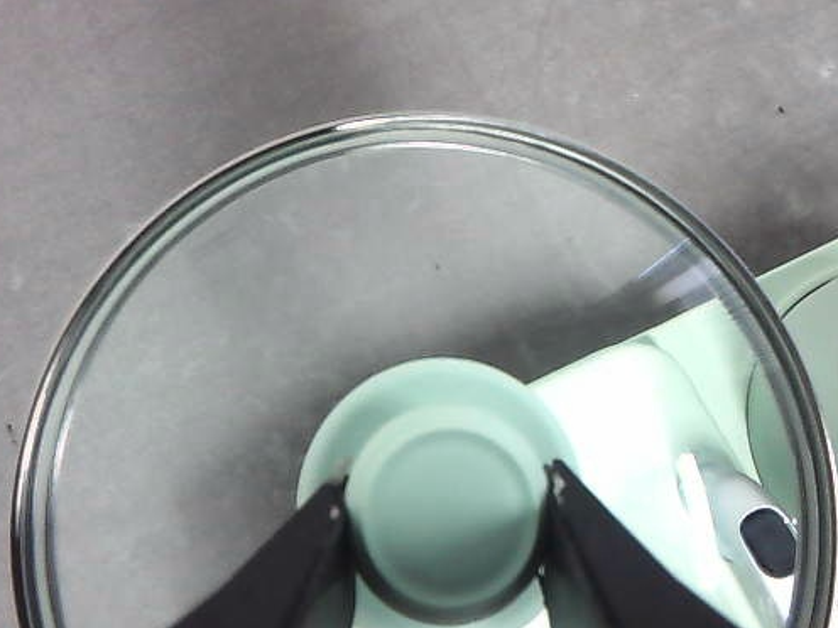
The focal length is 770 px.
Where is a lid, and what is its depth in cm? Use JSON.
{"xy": [365, 247], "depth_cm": 41.5}
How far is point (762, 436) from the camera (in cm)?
34.0
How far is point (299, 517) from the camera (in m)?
0.102
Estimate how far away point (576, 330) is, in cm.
41.0
